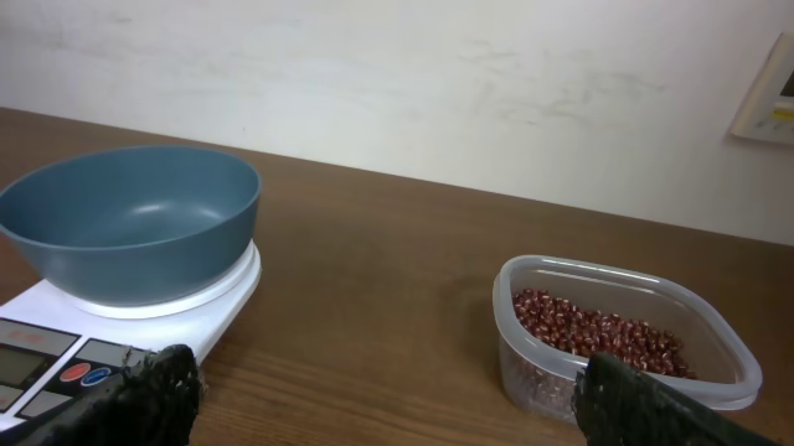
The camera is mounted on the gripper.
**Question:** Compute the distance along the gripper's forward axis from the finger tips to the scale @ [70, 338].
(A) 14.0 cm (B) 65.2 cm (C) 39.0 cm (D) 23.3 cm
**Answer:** (A)

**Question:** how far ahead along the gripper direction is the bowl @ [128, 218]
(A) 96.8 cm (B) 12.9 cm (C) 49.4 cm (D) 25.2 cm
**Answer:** (D)

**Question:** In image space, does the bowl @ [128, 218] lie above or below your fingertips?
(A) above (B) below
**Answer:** (A)

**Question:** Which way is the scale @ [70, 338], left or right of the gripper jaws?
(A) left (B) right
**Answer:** (A)

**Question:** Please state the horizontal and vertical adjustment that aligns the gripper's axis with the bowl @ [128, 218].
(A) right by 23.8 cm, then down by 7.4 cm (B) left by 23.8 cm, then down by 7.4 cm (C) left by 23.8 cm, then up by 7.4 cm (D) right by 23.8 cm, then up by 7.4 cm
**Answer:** (B)

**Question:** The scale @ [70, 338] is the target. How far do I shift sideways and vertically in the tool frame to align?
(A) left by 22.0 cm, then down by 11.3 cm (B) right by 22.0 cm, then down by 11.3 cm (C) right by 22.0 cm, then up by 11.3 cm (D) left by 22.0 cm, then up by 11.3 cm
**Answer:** (A)

